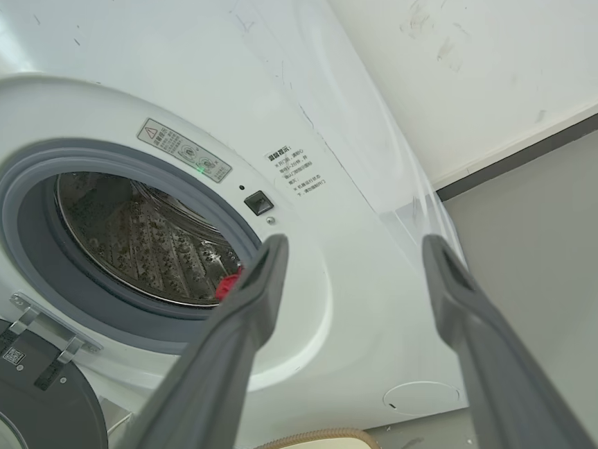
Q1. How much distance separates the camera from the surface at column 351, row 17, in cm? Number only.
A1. 74.8

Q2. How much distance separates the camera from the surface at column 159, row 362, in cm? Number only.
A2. 58.6

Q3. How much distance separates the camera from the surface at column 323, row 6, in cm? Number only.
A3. 56.5

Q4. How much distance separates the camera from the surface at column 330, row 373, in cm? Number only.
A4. 49.4

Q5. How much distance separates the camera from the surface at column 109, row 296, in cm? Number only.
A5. 58.3

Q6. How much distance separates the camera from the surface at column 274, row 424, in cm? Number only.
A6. 62.3

